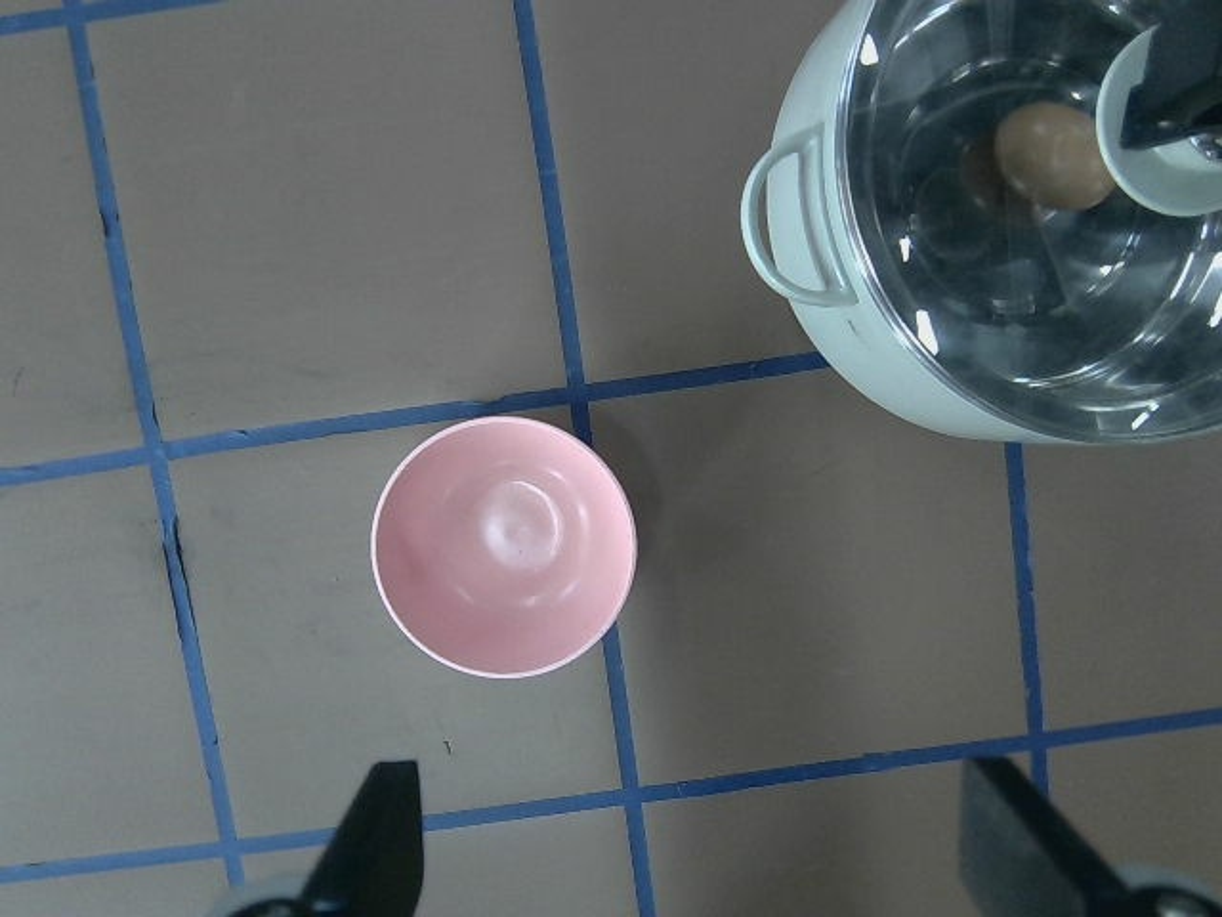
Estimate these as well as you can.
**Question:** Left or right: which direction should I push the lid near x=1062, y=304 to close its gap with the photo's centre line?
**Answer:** left

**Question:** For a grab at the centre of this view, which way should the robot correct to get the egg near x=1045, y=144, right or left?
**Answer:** right

